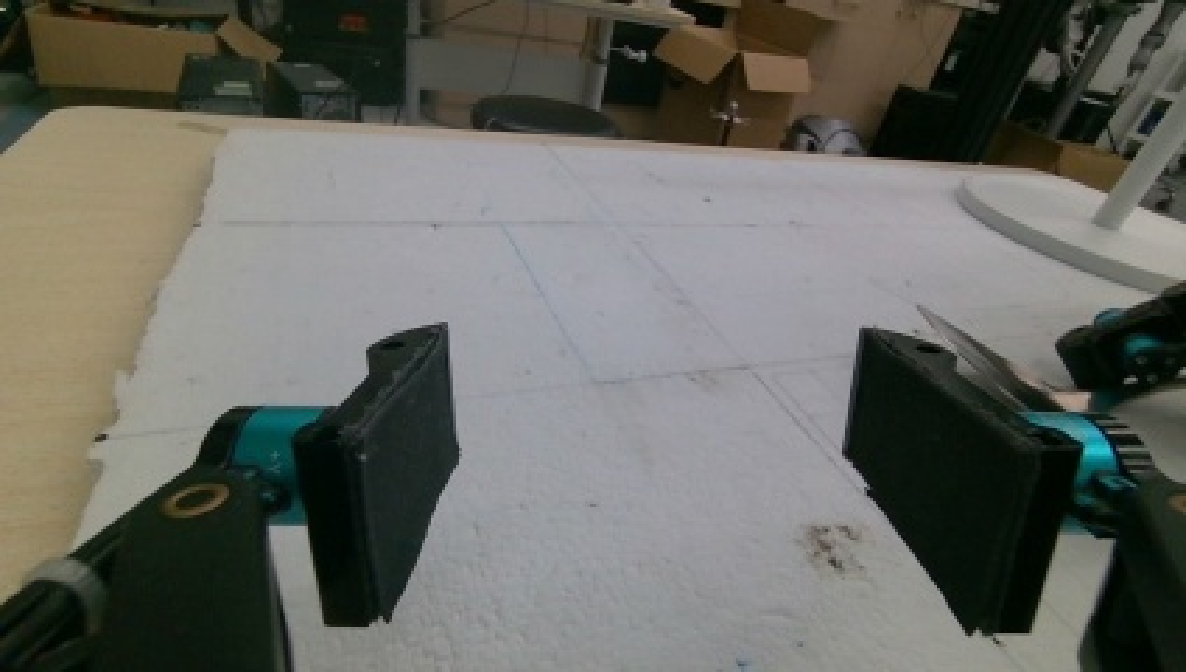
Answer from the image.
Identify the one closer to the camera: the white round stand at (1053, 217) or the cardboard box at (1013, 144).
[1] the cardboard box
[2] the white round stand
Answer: 2
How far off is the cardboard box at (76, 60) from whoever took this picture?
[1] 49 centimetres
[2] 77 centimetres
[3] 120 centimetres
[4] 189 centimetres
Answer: 4
